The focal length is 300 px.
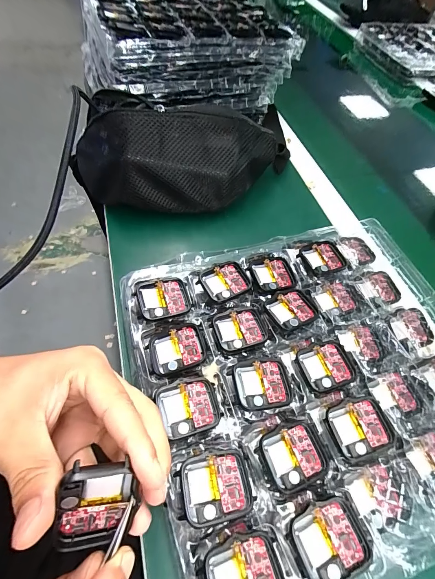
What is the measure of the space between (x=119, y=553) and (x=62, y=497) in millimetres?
44

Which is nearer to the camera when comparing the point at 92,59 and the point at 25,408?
the point at 25,408

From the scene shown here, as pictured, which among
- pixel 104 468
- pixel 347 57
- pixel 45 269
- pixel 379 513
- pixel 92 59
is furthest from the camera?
pixel 45 269

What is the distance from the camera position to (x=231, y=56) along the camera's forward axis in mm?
420

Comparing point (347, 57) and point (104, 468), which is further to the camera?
point (347, 57)

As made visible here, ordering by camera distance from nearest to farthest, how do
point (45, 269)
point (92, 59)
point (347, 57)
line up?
point (92, 59) < point (347, 57) < point (45, 269)

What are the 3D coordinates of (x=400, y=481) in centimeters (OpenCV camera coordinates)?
(12.8, 13.5, 20.7)

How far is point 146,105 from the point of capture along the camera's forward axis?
342mm

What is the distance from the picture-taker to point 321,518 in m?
0.19

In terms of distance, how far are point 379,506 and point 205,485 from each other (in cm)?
12.0

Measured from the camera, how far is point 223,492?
18.7 cm

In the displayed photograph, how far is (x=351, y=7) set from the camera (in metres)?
0.87

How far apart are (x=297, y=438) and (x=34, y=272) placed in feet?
3.98

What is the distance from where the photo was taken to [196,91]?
45.1cm

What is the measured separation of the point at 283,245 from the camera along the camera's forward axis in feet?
1.04

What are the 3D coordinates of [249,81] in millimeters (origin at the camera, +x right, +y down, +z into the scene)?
(50, -328, 465)

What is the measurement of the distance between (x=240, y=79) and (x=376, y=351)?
1.427 feet

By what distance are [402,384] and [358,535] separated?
4.68 inches

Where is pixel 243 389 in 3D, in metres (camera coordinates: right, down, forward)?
(0.020, 0.076, 0.223)

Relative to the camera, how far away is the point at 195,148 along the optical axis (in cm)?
34.8

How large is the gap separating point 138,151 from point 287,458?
333 mm

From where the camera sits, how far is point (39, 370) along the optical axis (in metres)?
0.17

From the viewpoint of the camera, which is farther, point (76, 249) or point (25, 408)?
point (76, 249)
